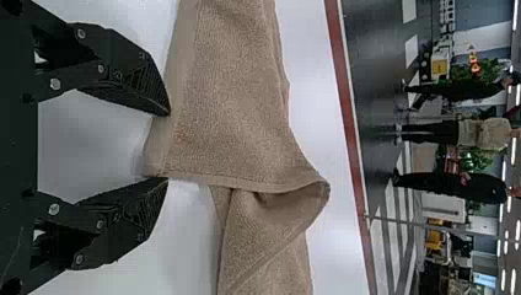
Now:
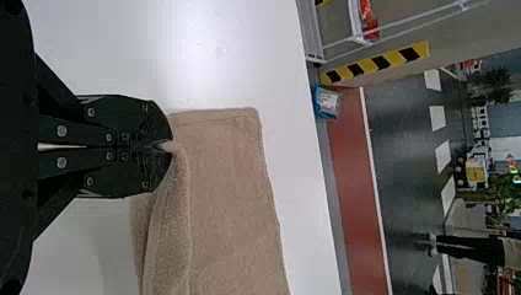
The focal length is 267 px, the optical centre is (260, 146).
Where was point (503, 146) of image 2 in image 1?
[465, 39]
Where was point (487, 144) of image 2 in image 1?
[451, 38]
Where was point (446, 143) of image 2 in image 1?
[415, 37]
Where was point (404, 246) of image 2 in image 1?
[375, 138]
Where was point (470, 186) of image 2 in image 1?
[432, 79]
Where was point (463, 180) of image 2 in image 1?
[427, 74]
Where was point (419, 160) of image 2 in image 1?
[390, 55]
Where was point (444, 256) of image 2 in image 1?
[406, 144]
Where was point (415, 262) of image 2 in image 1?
[383, 151]
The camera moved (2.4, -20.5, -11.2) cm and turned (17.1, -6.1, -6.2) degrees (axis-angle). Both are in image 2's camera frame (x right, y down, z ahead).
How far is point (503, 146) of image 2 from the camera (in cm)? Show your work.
Same point in image 1: (465, 39)
Lens distortion: small
Without the rotation = (465, 39) rotated by (-17.1, 6.1, 6.2) degrees = (506, 143)
Parallax in x = 506 − 503 = 3 px, too small to triangulate
Depth by eye ≈ 1137.4 cm
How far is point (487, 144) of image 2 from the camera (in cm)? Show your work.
Same point in image 1: (451, 38)
Lens distortion: small
Without the rotation = (451, 38) rotated by (-17.1, 6.1, 6.2) degrees = (490, 140)
Parallax in y = 140 − 144 = -4 px, too small to triangulate
Depth by eye ≈ 1166.9 cm
